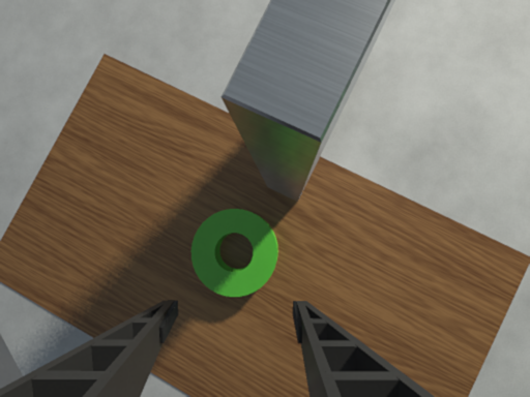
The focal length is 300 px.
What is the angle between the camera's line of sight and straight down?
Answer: 7°
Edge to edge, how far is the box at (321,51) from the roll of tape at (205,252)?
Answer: 0.026 m
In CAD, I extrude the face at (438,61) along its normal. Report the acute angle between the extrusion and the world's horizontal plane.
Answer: 90°
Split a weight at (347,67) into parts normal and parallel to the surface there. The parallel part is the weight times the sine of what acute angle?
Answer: 1°
